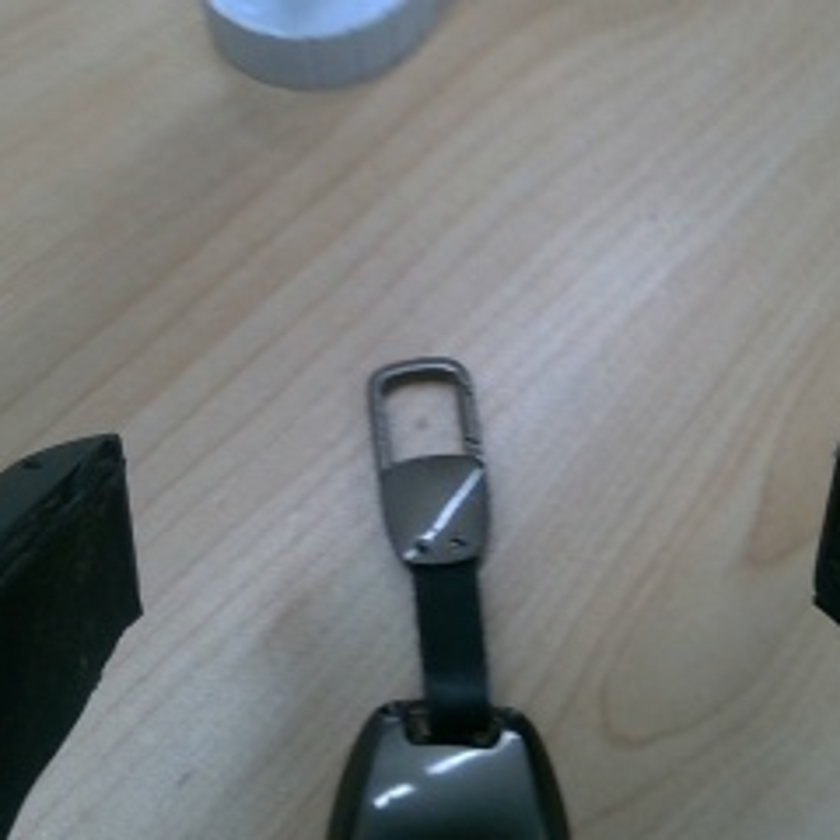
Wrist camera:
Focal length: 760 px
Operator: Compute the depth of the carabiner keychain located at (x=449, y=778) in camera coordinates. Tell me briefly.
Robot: The carabiner keychain located at (x=449, y=778) is at a depth of 4.7in.
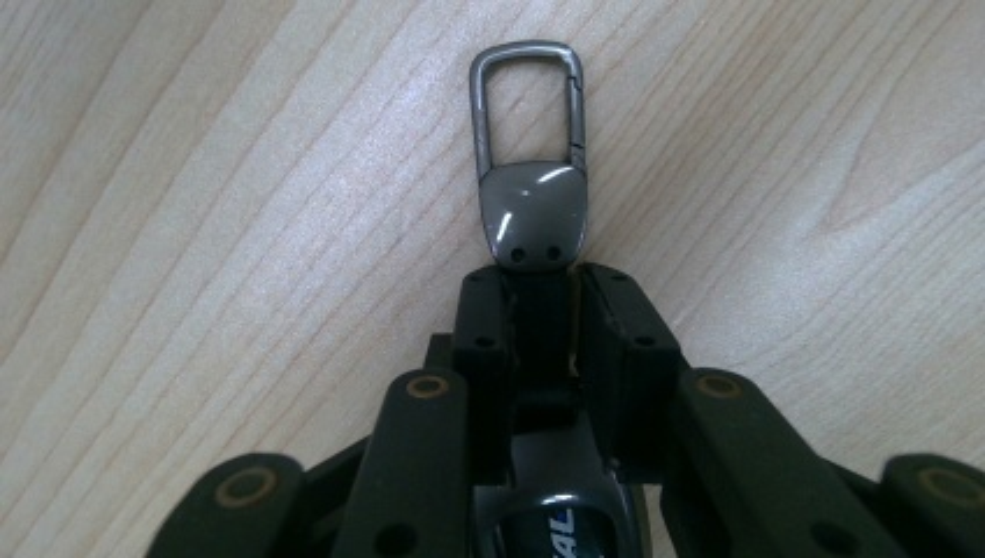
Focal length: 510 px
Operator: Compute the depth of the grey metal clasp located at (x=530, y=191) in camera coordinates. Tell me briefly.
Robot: The grey metal clasp located at (x=530, y=191) is at a depth of 3.3in.
